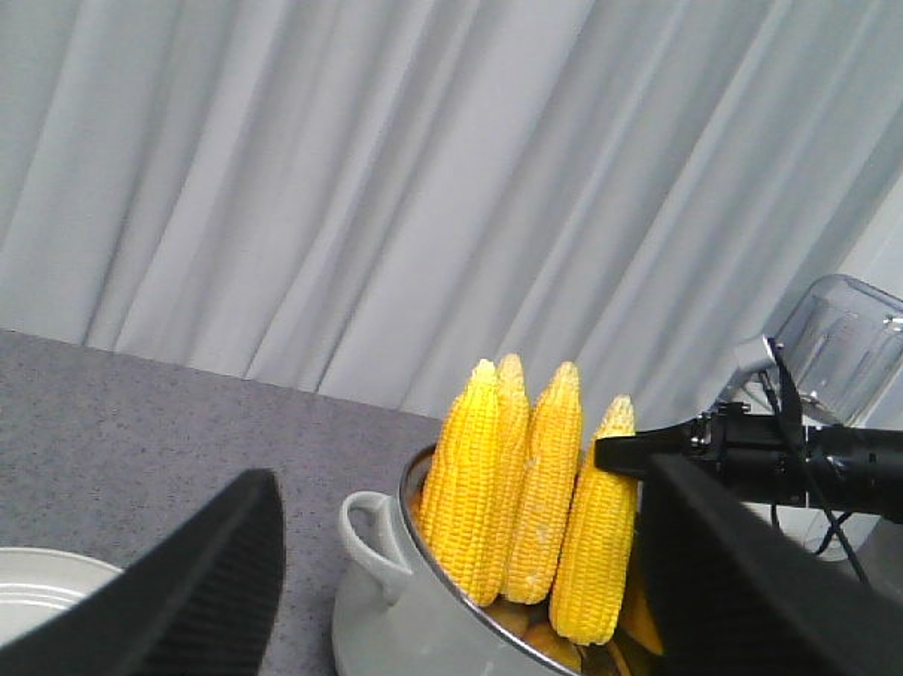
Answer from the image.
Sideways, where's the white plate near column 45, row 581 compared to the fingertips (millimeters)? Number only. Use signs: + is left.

240

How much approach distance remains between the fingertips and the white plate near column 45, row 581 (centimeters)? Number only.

25.7

